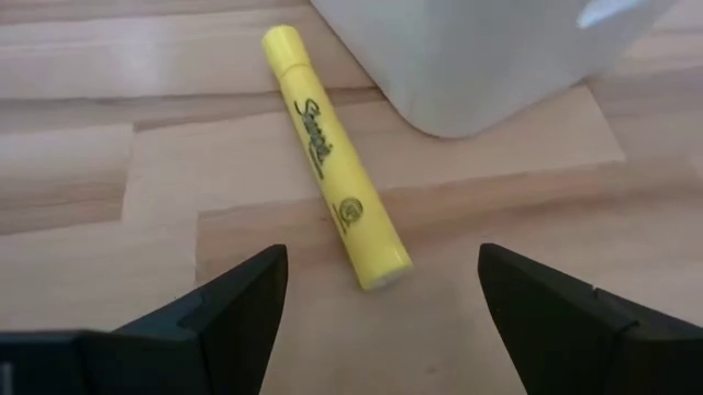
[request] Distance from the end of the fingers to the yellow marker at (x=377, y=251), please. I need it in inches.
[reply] approximately 0.2in
